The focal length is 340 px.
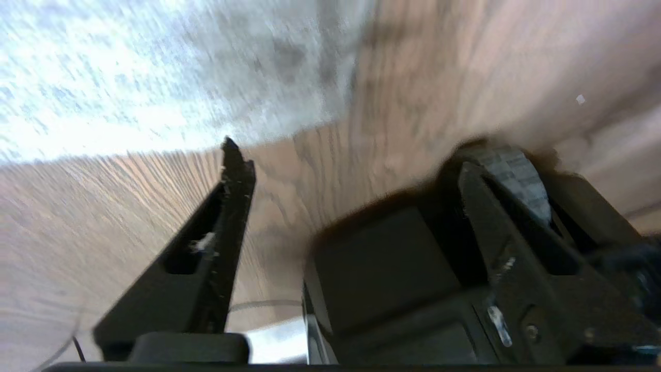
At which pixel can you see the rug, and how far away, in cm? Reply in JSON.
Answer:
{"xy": [154, 77], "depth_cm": 21.3}

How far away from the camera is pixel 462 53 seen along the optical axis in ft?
0.951

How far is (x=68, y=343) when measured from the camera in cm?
67.1

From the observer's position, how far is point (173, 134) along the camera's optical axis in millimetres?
253

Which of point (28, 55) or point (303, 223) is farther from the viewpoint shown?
point (303, 223)

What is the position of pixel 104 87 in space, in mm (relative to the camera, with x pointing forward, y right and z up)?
(209, -142, 66)

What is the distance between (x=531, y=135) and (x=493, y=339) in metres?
0.283

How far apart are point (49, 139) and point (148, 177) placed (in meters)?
0.094

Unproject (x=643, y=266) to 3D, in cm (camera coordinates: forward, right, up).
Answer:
(30.3, 28.5, -6.7)

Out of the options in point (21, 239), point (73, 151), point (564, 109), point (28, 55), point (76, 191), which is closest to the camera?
point (28, 55)

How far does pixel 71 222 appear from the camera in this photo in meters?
0.338

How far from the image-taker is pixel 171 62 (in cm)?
20.7

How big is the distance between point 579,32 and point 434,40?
0.154 m

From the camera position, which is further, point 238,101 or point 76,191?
point 76,191

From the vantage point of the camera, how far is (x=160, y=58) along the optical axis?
0.203 meters

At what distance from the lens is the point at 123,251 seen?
42.4 cm

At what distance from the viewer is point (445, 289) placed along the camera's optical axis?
0.353m

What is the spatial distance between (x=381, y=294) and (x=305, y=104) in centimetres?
23.5
